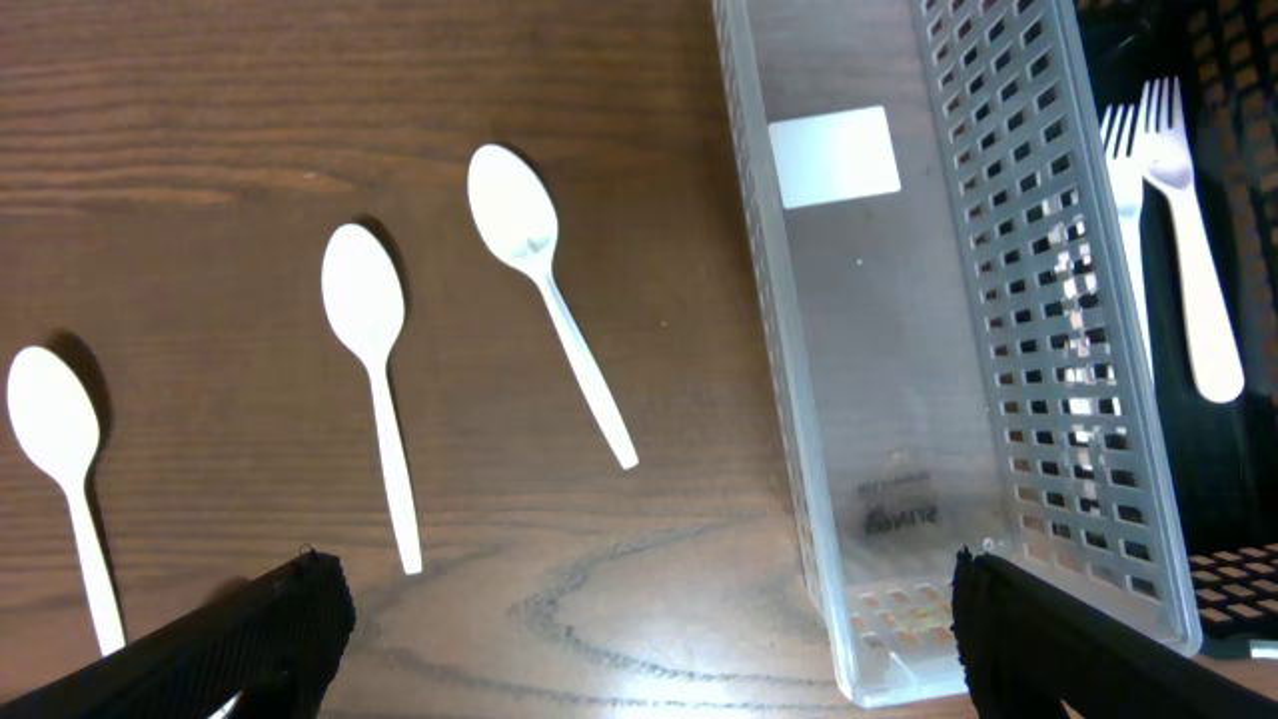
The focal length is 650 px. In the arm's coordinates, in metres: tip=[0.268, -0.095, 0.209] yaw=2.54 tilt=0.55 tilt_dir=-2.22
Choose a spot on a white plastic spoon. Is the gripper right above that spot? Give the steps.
White plastic spoon: at (50, 408)
Where the gripper would land: (629, 474)
Error right in the picture ~ -0.277 m
Error up in the picture ~ 0.031 m
Picture right, in the arm's axes = (cos(yaw), sin(yaw)) = (cos(2.54), sin(2.54)) = (-0.824, 0.566)
Picture up, in the arm's axes = (-sin(yaw), cos(yaw)) = (-0.566, -0.824)
Move = error right * picture right + error up * picture up = -0.277 * (-0.824, 0.566) + 0.031 * (-0.566, -0.824) = (0.211, -0.182) m
Goal = tip + move = (0.268, -0.095) + (0.211, -0.182) = (0.479, -0.277) m
Distance to move = sqrt(0.211**2 + (-0.182)**2) = 0.279 m
Lined up (within 0.02 m)? 0.279 >= 0.02, so no
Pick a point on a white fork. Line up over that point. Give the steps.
White fork: at (1161, 138)
Where the gripper would land: (629, 474)
Error right in the picture ~ 0.261 m
Error up in the picture ~ 0.166 m
Picture right, in the arm's axes = (cos(yaw), sin(yaw)) = (cos(2.54), sin(2.54)) = (-0.824, 0.566)
Picture up, in the arm's axes = (-sin(yaw), cos(yaw)) = (-0.566, -0.824)
Move = error right * picture right + error up * picture up = 0.261 * (-0.824, 0.566) + 0.166 * (-0.566, -0.824) = (-0.309, 0.011) m
Goal = tip + move = (0.268, -0.095) + (-0.309, 0.011) = (-0.041, -0.084) m
Distance to move = sqrt((-0.309)**2 + 0.011**2) = 0.309 m
Already lined up (within 0.02 m)? 0.309 >= 0.02, so no
